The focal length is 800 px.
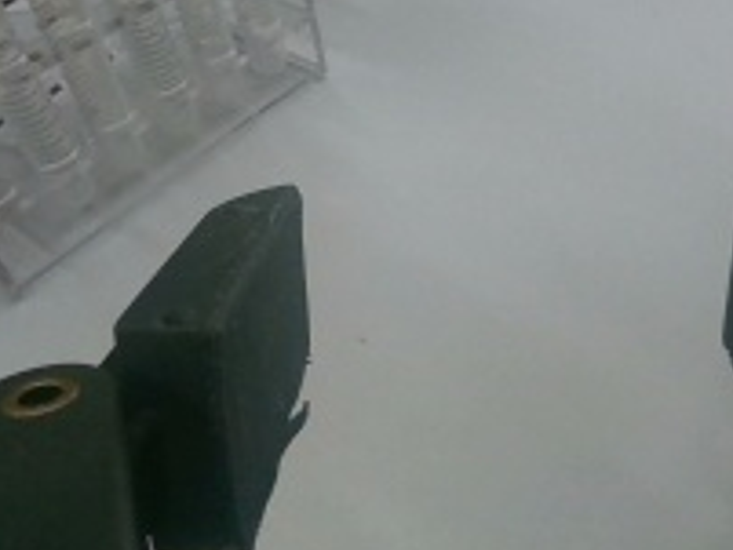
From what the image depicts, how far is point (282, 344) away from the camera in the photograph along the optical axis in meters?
0.10

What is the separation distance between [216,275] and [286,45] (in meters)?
0.29

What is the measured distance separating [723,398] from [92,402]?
190 mm

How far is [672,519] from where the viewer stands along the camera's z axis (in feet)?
0.64

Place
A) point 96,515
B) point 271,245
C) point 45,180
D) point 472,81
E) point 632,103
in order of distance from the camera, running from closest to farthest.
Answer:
point 96,515
point 271,245
point 45,180
point 632,103
point 472,81

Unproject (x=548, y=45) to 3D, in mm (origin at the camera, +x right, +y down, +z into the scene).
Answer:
(80, -101, 338)

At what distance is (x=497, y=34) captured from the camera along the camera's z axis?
13.73 inches

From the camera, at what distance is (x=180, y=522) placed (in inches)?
3.14

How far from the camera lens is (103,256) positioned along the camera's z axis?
288mm

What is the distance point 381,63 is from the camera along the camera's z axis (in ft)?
1.13

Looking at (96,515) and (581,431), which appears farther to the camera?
(581,431)

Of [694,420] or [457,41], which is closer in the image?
[694,420]

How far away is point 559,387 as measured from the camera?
0.23 metres

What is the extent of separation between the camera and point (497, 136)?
30.3cm

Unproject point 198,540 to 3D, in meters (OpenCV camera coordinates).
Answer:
(-0.016, 0.026, 0.080)

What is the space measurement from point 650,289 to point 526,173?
6.8 centimetres

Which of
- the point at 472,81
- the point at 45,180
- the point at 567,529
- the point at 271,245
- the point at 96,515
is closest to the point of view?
the point at 96,515

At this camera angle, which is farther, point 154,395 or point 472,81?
point 472,81

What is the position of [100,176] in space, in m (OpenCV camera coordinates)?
(-0.092, -0.035, 0.292)

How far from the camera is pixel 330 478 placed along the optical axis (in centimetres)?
21.9

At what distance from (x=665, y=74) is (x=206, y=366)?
29.0cm

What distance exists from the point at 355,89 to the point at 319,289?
0.359 ft

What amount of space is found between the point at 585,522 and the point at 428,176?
0.462 feet
